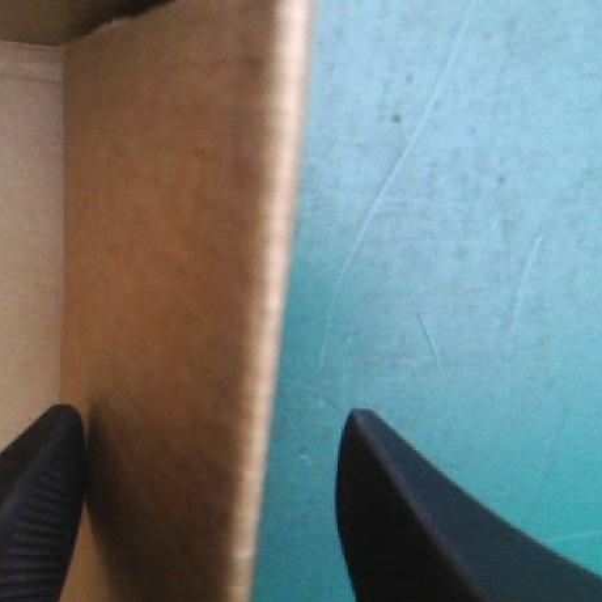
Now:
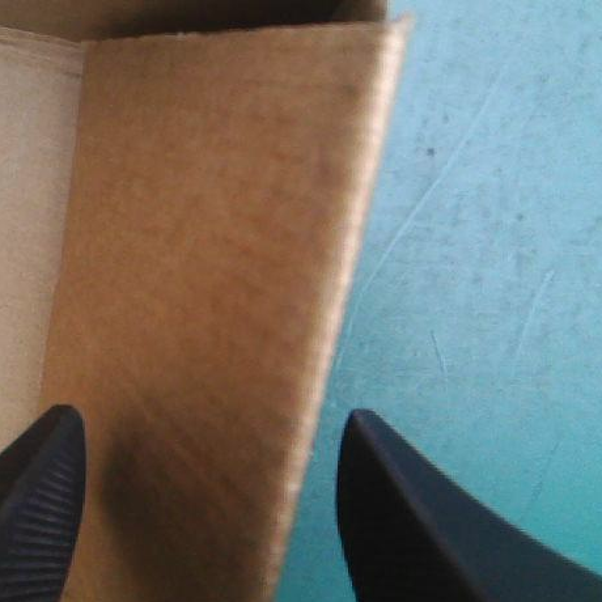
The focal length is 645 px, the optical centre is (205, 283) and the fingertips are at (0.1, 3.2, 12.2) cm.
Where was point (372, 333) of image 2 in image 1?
[354, 322]
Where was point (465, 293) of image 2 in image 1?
[449, 269]
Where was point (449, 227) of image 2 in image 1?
[425, 199]
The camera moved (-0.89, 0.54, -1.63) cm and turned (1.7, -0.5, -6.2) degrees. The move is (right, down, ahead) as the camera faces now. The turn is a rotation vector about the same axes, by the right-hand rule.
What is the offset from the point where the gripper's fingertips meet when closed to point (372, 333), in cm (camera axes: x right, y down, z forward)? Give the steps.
Same point in image 1: (354, 322)
Lens distortion: small
Without the rotation = (354, 322) rotated by (-1.7, 0.5, 6.2) degrees = (354, 358)
Shift in y = 358 − 333 = 25 px
Pixels from centre = 358 − 283 = 75 px
Depth = (focal length × move down − pixels from centre × move ahead) ÷ shift = (645 × 0.54 − 75 × (-1.63)) ÷ 25 = (348.3 − (-122.25)) ÷ 25 = 470.55 ÷ 25 = 18.8 cm
Right of the camera = (x − centre x) × depth ÷ focal length = (372 − 205) × 18.8 ÷ 645 = 4.9 cm
Down from the camera = (y − centre y) × depth ÷ focal length = (333 − 283) × 18.8 ÷ 645 = 1.5 cm
From the fingertips = (right, down, depth) − fingertips = (4.9, 1.5, 18.8) − (0.1, 3.2, 12.2) = (4.8, -1.7, 6.6) cm
If I closed now, would that point be between the fingertips? no
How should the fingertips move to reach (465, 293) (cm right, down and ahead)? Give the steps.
Same point in image 1: (449, 269)
Lens distortion: small
Without the rotation = (449, 269) rotated by (-1.7, 0.5, 6.2) degrees = (455, 315)
Shift in y = 315 − 293 = 22 px
Pixels from centre = 315 − 283 = 32 px
Depth = (focal length × move down − pixels from centre × move ahead) ÷ shift = (645 × 0.54 − 32 × (-1.63)) ÷ 22 = (348.3 − (-52.16)) ÷ 22 = 400.46 ÷ 22 = 18.2 cm
Right of the camera = (x − centre x) × depth ÷ focal length = (465 − 205) × 18.2 ÷ 645 = 7.3 cm
Down from the camera = (y − centre y) × depth ÷ focal length = (293 − 283) × 18.2 ÷ 645 = 0.3 cm
From the fingertips = (right, down, depth) − fingertips = (7.3, 0.3, 18.2) − (0.1, 3.2, 12.2) = (7.2, -2.9, 6.0) cm
If I closed now, would that point be between the fingertips? no
